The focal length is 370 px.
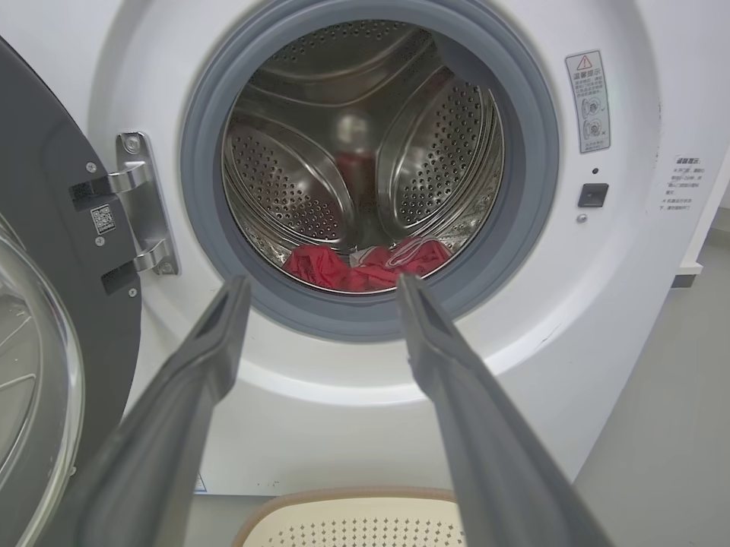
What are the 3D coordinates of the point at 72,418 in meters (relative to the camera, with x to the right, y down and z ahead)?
(-0.170, 0.085, 0.204)

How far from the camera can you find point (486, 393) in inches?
2.78

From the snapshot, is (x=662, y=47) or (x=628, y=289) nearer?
(x=662, y=47)

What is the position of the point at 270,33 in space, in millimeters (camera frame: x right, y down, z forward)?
(-73, -185, 279)

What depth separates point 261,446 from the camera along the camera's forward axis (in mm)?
499

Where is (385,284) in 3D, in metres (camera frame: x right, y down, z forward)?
(0.028, 0.017, 0.573)

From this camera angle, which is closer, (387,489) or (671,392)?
(387,489)

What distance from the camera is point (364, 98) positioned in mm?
663

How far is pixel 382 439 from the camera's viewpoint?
1.641 feet

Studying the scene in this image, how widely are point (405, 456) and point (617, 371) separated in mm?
277

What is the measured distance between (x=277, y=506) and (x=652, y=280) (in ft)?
1.541

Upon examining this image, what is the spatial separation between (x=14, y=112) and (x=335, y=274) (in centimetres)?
44.9

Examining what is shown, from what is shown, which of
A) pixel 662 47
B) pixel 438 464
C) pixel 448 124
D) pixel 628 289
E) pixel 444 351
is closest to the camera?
pixel 444 351

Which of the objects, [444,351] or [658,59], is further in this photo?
[658,59]

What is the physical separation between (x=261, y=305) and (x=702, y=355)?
39.37 inches

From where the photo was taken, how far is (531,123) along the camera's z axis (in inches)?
12.87

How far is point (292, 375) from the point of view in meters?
0.460

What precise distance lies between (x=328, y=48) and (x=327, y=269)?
365mm

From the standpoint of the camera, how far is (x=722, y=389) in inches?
31.61

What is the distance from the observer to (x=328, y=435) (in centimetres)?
49.1

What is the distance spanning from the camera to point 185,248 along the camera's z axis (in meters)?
0.372

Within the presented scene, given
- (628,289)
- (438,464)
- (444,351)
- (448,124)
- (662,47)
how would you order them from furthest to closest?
(448,124) → (438,464) → (628,289) → (662,47) → (444,351)

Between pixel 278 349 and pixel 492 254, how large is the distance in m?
0.260
